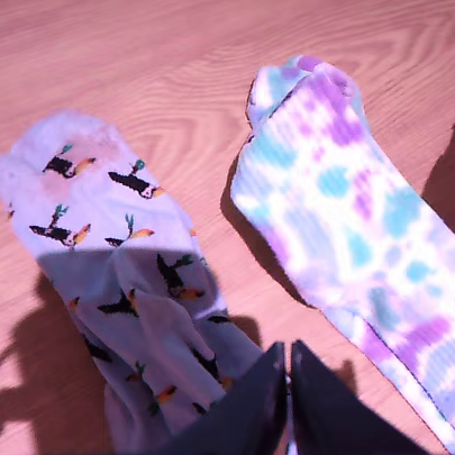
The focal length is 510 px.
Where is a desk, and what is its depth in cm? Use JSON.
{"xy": [163, 51], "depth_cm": 34.6}
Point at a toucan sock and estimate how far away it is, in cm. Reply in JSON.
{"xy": [117, 273], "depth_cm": 24.4}
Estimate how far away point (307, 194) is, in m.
0.27
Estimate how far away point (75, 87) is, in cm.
32.6
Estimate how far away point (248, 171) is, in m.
0.27
